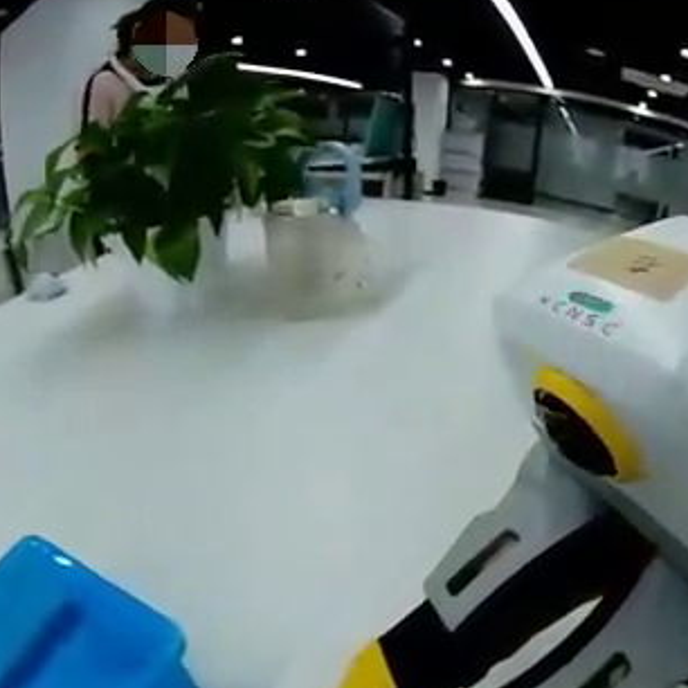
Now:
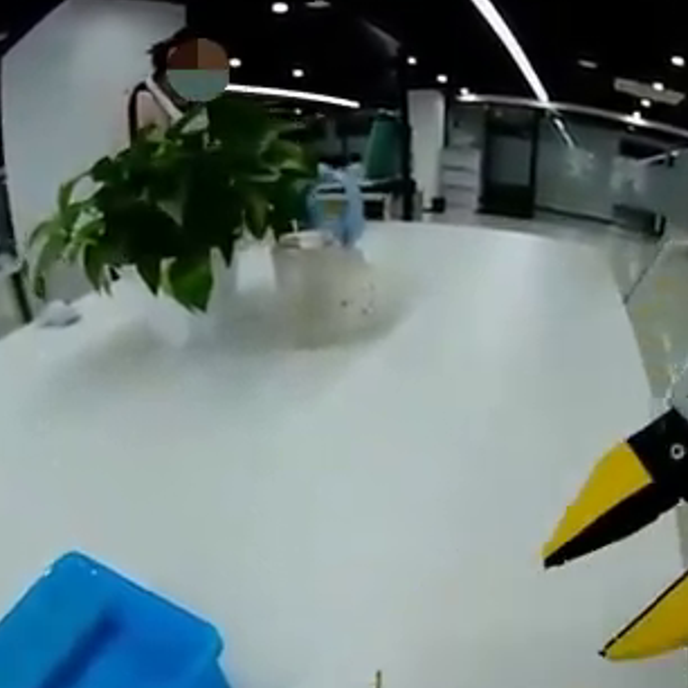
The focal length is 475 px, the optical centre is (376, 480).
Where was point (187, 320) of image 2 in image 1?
[173, 289]
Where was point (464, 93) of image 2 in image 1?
[469, 77]
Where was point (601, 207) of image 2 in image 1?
[603, 196]
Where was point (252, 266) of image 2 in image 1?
[243, 235]
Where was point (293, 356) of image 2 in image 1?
[282, 330]
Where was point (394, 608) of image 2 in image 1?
[379, 603]
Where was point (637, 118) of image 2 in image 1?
[643, 108]
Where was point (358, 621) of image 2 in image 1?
[339, 617]
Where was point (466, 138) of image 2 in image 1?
[469, 122]
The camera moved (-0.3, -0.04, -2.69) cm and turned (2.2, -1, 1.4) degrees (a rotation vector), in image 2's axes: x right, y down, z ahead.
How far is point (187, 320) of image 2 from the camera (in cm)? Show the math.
Match in image 1: (173, 289)
Lens distortion: too large to triangulate
Depth by eye ≈ 67.7 cm
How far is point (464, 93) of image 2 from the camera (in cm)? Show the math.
Match in image 1: (469, 77)
Lens distortion: too large to triangulate
Depth by eye ≈ 417.4 cm
